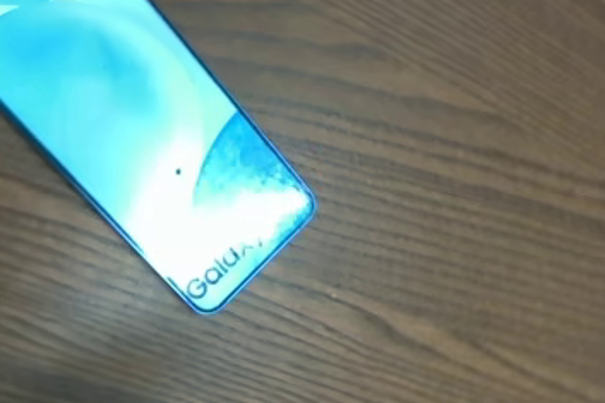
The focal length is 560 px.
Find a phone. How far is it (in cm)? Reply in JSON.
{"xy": [64, 42], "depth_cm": 21.6}
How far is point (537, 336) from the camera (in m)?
0.316
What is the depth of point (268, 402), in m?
0.261
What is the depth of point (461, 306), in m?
0.297
